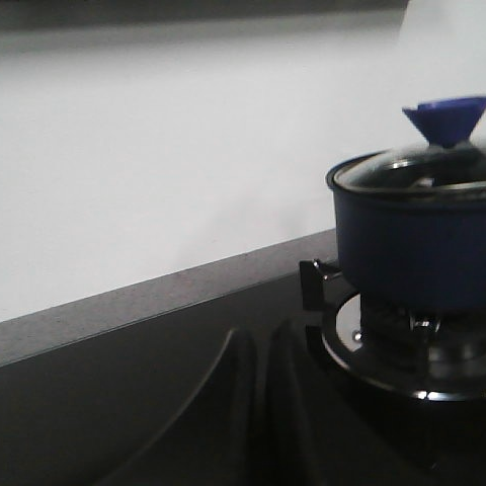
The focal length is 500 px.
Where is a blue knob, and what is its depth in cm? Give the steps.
Position in the image: (447, 120)
Edges: (446, 99), (453, 147)
Apparent size = √((453 − 446)² + (147 − 99)²) = 49 px
Actual size ≈ 3.3 cm
Distance = focal length × actual size / apparent size = 500 × 3.3 / 49 = 33.7 cm
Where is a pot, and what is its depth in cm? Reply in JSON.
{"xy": [434, 248], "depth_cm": 31.3}
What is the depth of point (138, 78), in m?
0.52
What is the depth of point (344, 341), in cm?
41.2
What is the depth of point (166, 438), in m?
0.07
